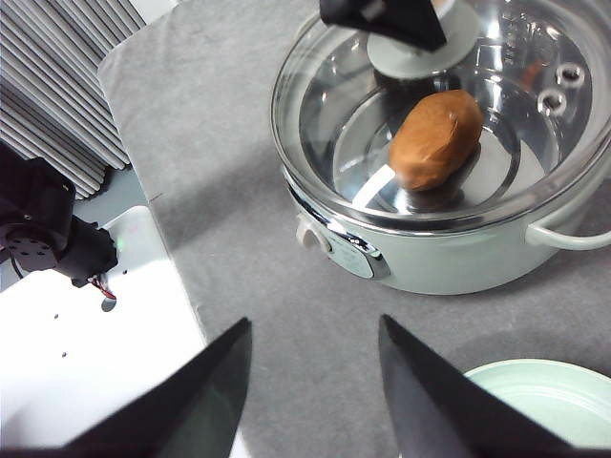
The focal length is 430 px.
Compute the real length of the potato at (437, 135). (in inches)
3.3
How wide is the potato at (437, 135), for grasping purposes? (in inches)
2.3
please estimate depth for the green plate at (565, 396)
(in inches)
12.2
